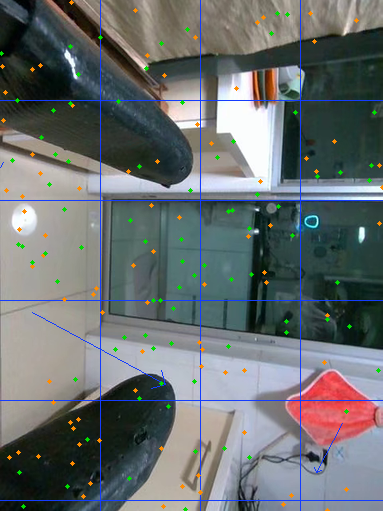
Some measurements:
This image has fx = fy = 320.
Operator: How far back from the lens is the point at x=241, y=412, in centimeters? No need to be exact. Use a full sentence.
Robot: The point at x=241, y=412 is at a depth of 113 cm.
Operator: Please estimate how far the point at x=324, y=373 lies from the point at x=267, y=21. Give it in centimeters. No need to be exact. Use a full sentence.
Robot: The distance of the point at x=324, y=373 from the point at x=267, y=21 is about 98 cm.
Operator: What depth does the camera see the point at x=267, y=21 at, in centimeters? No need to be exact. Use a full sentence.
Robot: From where the picture was taken, the point at x=267, y=21 is about 45 cm away.
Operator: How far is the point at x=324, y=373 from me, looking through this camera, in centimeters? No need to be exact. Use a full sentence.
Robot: The point at x=324, y=373 is at a depth of 103 cm.
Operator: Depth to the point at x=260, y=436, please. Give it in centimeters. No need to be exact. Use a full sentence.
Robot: The estimated depth of the point at x=260, y=436 from the camera is 110 cm.
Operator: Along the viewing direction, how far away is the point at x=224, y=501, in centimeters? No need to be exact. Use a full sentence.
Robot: The point at x=224, y=501 appears at a camera distance of 88 cm.
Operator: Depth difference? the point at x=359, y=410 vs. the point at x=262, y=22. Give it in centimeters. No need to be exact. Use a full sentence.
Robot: The depth gap between the point at x=262, y=22 and the farther point at x=359, y=410 is 53 cm.
